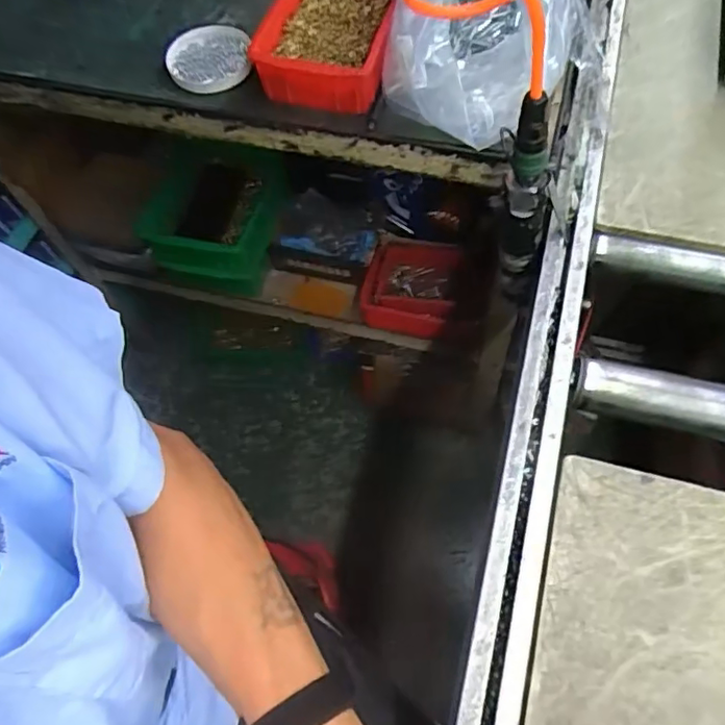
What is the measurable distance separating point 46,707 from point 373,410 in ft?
3.371

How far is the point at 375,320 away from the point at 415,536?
0.499m

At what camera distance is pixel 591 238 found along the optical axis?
56.8cm

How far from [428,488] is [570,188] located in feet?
2.560

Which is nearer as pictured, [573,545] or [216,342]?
[573,545]

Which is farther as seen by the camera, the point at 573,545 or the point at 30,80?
the point at 30,80

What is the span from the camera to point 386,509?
1.230 meters

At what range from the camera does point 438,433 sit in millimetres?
1251

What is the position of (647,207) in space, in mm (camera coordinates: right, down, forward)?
(276, -150, 563)

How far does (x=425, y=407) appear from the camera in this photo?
1.260 meters

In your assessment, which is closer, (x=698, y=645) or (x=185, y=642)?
(x=185, y=642)

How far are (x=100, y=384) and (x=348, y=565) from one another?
974 mm

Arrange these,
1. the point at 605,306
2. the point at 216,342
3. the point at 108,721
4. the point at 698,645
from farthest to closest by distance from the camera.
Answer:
the point at 216,342, the point at 605,306, the point at 698,645, the point at 108,721

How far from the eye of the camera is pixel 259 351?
136.7 cm

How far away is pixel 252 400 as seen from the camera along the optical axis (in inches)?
52.21

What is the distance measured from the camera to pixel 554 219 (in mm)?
571

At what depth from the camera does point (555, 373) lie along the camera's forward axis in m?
0.503

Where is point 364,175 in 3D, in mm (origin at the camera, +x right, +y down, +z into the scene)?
(3, -333, 1042)

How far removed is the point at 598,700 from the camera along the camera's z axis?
1.307 feet

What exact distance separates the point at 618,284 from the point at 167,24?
2.589 feet

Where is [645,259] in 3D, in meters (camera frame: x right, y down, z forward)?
(0.278, -0.101, 0.572)

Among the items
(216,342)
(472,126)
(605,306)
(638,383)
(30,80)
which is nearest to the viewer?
(638,383)

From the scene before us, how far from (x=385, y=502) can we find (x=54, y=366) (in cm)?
101.2
